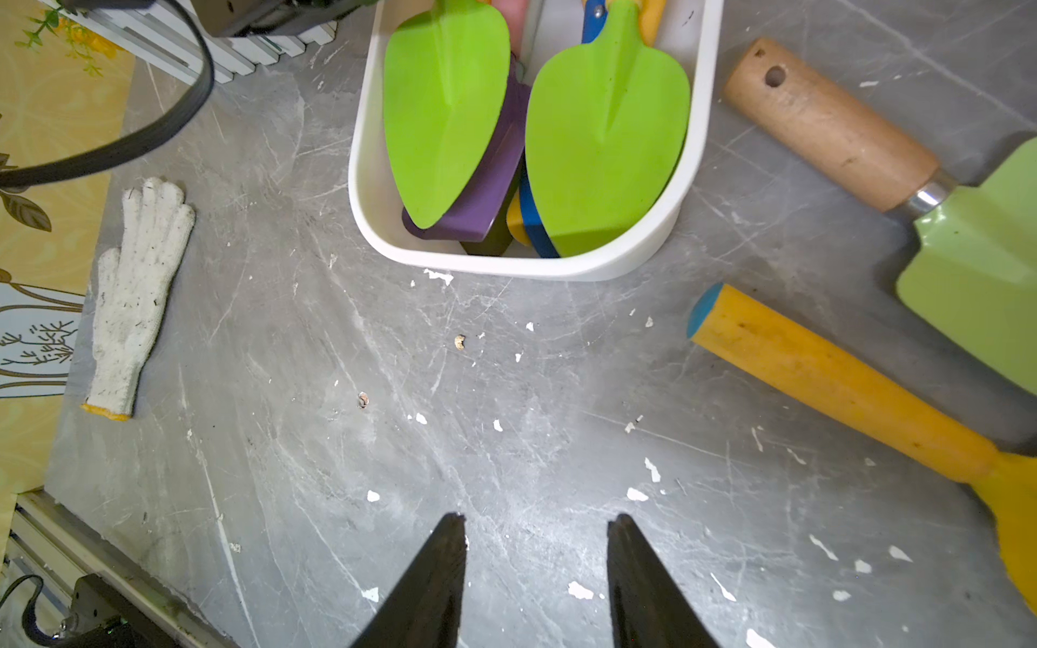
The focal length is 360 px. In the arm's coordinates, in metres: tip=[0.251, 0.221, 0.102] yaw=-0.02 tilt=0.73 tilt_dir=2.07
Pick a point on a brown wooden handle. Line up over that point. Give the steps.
Brown wooden handle: at (830, 123)
Going straight down, the gripper lands at: (604, 464)
Gap right in the picture: about 0.094 m
Gap up in the picture: about 0.129 m
Picture right, in the arm's axes = (cos(yaw), sin(yaw)) = (cos(-0.02), sin(-0.02)) = (1.000, -0.020)
Picture up, in the arm's axes = (-sin(yaw), cos(yaw)) = (0.020, 1.000)
Move = gap right * picture right + gap up * picture up = 0.094 * (1.000, -0.020) + 0.129 * (0.020, 1.000) = (0.097, 0.127) m
New position = tip + move = (0.251, 0.221) + (0.097, 0.127) = (0.348, 0.348) m
Length of the move = sqrt(0.097^2 + 0.127^2) = 0.160 m
Lined up before the move (within 0.02 m)? 0.160 >= 0.02, so no
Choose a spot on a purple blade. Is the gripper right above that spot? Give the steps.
Purple blade: at (495, 180)
Going straight down, the gripper lands at: (604, 464)
Gap right in the picture: about -0.041 m
Gap up in the picture: about 0.127 m
Picture right, in the arm's axes = (cos(yaw), sin(yaw)) = (cos(-0.02), sin(-0.02)) = (1.000, -0.020)
Picture up, in the arm's axes = (-sin(yaw), cos(yaw)) = (0.020, 1.000)
Move = gap right * picture right + gap up * picture up = -0.041 * (1.000, -0.020) + 0.127 * (0.020, 1.000) = (-0.038, 0.128) m
New position = tip + move = (0.251, 0.221) + (-0.038, 0.128) = (0.213, 0.349) m
Length of the move = sqrt((-0.038)^2 + 0.128^2) = 0.134 m
Lined up (within 0.02 m)? 0.134 >= 0.02, so no
